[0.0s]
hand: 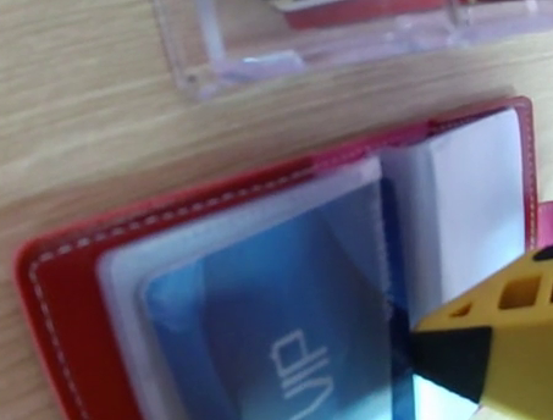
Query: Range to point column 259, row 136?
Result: ~9.8 cm
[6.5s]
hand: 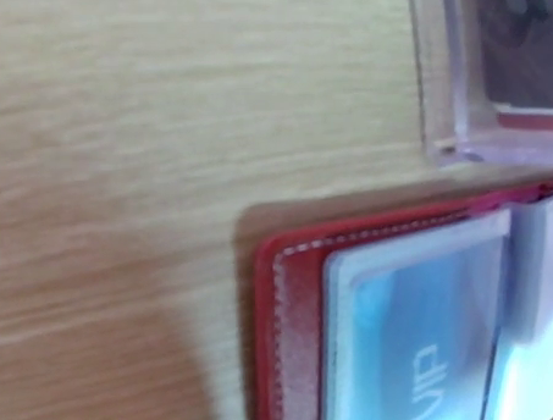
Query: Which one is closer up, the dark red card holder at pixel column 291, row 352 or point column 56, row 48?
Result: point column 56, row 48
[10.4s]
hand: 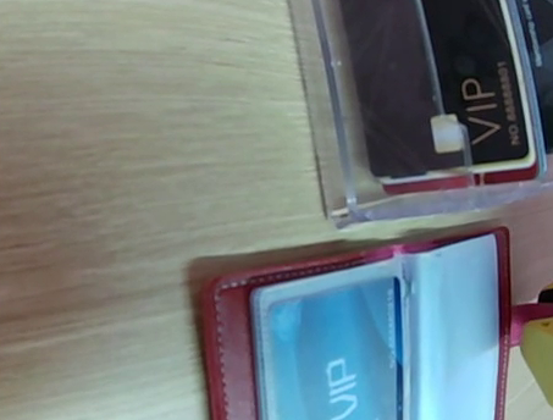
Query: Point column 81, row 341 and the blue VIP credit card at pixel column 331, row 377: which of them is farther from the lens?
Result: the blue VIP credit card at pixel column 331, row 377
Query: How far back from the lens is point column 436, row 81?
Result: ~14.4 cm
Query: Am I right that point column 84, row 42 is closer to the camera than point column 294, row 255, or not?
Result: yes
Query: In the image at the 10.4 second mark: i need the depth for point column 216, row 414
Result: ~13.8 cm
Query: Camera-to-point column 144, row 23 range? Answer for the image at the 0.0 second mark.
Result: ~8.1 cm
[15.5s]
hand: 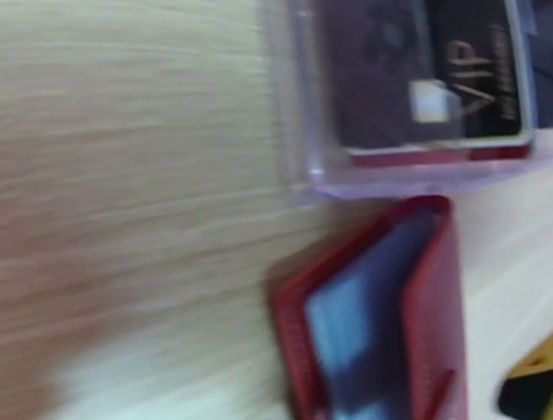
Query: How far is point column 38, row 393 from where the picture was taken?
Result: ~9.6 cm
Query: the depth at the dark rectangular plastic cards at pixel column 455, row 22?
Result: ~12.1 cm
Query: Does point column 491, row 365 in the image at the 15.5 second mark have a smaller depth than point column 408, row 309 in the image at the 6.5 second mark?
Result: no
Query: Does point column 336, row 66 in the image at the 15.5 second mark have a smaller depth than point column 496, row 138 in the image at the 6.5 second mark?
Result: no
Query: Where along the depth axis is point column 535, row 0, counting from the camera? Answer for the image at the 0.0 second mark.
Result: ~6.7 cm
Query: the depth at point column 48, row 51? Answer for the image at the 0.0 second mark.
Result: ~7.2 cm
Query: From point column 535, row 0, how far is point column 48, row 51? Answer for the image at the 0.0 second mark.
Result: ~7.7 cm
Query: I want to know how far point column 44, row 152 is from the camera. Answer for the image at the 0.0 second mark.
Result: ~7.5 cm
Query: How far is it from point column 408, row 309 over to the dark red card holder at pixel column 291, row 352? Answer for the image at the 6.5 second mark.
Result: ~2.6 cm
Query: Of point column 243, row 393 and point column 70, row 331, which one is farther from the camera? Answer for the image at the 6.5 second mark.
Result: point column 243, row 393
